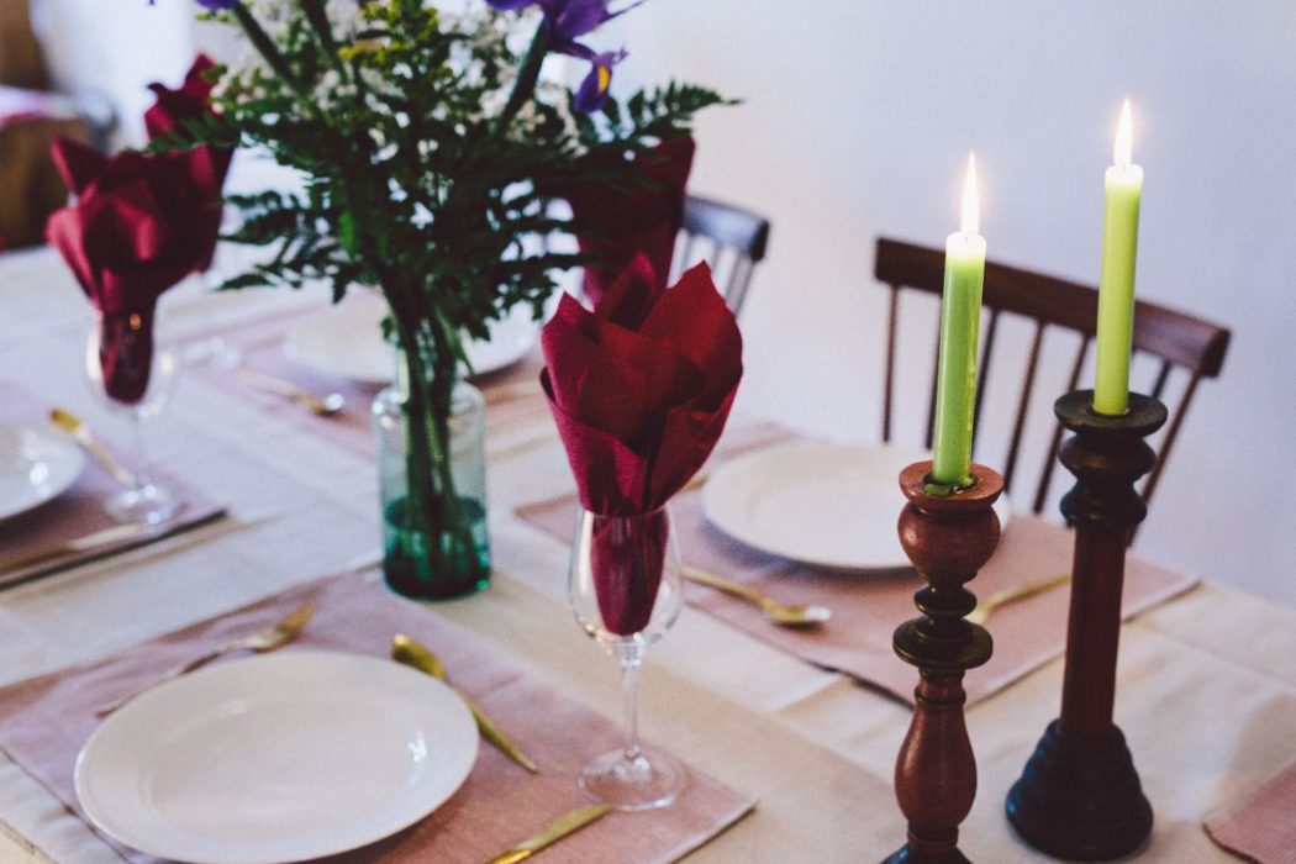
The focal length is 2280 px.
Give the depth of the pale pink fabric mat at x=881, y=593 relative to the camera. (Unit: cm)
178.0 centimeters

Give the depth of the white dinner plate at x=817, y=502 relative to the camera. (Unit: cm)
194.2 centimeters

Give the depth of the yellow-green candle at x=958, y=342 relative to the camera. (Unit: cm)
127.1 centimeters

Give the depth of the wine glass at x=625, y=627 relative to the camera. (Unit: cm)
149.2 centimeters

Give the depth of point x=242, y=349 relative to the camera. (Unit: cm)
234.1 centimeters

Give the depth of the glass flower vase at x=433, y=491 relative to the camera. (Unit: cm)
176.2 centimeters

